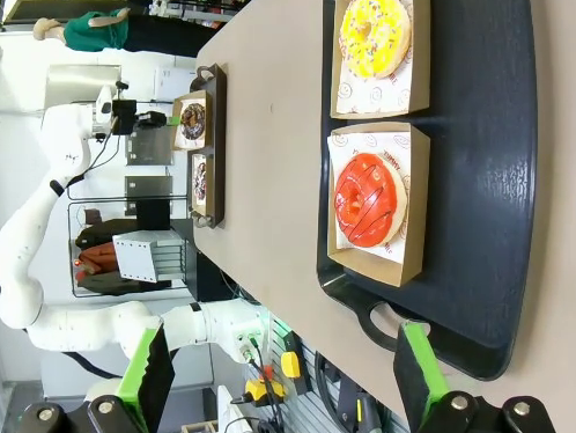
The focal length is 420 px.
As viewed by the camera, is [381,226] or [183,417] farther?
[183,417]

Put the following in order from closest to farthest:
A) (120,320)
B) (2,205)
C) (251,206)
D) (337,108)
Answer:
1. (337,108)
2. (251,206)
3. (120,320)
4. (2,205)

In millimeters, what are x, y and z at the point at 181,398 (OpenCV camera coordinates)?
(-1312, 2260, 4752)

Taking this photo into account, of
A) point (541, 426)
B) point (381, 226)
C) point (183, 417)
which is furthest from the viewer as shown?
point (183, 417)

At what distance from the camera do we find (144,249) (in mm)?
2086

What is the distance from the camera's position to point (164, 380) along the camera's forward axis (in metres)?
0.12

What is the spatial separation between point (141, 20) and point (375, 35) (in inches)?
109.67

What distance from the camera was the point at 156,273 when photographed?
6.874ft

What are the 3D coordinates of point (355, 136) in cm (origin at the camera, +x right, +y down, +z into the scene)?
(7.0, -8.3, 42.3)

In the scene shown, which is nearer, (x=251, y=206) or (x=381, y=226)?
(x=381, y=226)

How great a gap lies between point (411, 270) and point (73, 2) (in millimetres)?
5033

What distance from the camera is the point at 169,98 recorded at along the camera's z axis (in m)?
4.20

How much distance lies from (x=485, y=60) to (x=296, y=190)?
0.37 meters

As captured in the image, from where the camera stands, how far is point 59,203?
3.99m

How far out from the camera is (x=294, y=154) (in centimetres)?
62.7

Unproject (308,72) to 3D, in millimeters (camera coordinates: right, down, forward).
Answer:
(30, -206, 576)

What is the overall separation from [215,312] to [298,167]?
2.070 feet

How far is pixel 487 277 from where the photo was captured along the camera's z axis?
1.031ft

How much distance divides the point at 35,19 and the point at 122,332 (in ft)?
14.68

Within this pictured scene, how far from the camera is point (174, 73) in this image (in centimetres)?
416.0

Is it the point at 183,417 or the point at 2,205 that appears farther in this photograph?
the point at 183,417

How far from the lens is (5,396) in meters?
3.58

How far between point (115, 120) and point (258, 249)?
47.7 cm
